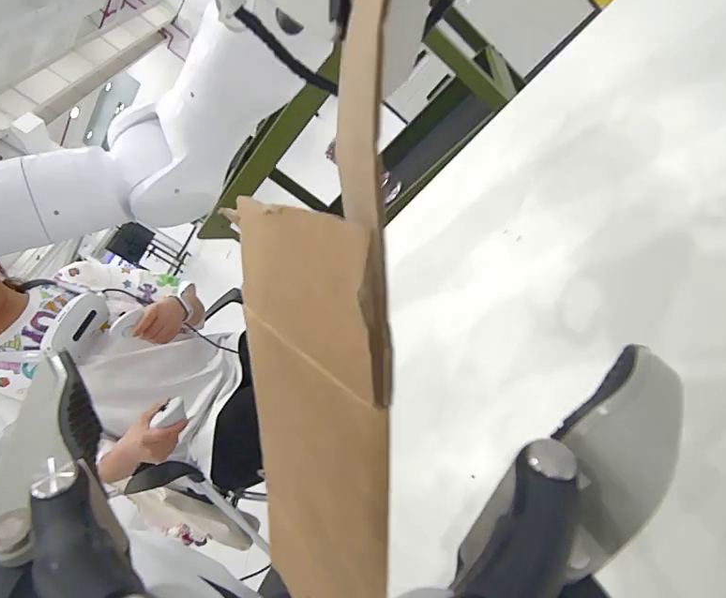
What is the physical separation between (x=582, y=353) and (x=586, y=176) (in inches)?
6.21

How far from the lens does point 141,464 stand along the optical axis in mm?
846

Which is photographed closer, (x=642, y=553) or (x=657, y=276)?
(x=642, y=553)

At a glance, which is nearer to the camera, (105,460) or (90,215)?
(90,215)

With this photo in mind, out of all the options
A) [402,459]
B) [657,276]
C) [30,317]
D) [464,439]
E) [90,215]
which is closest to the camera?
[657,276]

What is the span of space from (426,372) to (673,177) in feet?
0.776

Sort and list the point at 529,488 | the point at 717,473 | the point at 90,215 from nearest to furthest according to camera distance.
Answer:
the point at 529,488 < the point at 717,473 < the point at 90,215

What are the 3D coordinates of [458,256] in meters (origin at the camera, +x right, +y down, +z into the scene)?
(0.096, -0.046, 0.470)

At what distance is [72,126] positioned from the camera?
532.2 cm

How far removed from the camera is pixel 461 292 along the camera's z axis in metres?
0.434

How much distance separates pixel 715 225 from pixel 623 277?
57 millimetres

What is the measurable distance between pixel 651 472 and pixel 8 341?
1.002 meters

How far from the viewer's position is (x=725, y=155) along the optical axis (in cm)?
28.2

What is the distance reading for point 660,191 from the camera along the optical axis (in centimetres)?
31.0

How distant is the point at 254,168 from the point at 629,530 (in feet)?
3.260

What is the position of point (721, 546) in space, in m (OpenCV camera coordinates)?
(0.157, 0.107, 0.190)

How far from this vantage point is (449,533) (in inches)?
12.23

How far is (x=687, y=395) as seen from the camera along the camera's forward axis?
23.6cm

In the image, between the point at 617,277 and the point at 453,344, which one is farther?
the point at 453,344

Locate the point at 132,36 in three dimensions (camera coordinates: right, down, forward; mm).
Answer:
(-3026, -3492, 5645)

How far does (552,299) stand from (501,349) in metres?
0.054

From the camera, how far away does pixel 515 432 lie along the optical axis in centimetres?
31.0

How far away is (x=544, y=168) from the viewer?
424mm
